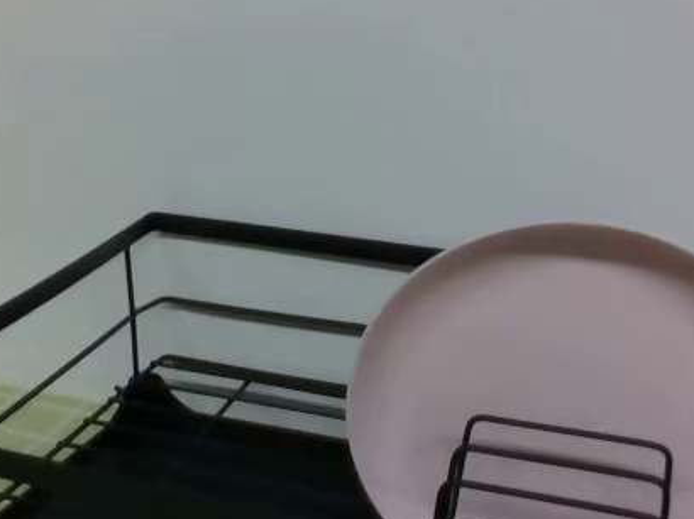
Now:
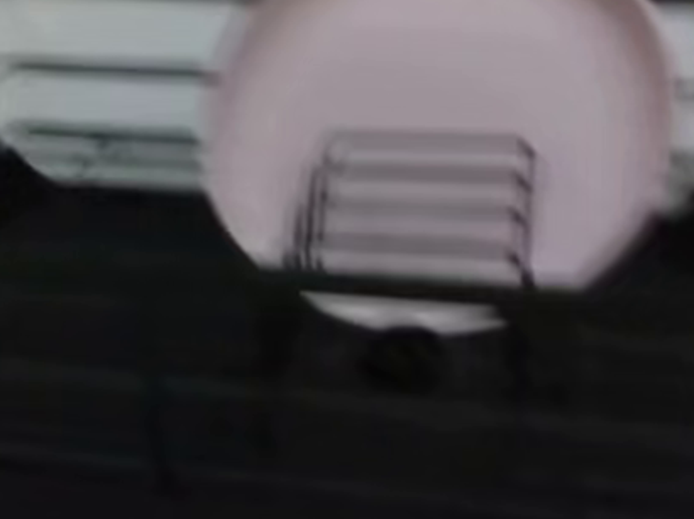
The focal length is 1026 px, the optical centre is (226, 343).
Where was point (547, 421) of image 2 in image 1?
out of view
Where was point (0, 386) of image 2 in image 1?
out of view
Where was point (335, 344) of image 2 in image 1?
out of view
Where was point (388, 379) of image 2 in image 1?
out of view
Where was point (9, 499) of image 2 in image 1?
out of view
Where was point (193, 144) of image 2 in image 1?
[328, 391]
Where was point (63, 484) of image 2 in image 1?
out of view
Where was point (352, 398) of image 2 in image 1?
out of view
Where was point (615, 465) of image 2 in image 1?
out of view
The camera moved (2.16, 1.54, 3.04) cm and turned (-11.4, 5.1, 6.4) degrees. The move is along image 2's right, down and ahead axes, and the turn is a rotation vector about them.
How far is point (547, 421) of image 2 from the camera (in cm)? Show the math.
Match in image 1: out of view, so can't triangulate
Depth: about 40.1 cm
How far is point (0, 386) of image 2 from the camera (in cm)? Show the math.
Match in image 1: out of view, so can't triangulate
Depth: about 41.6 cm
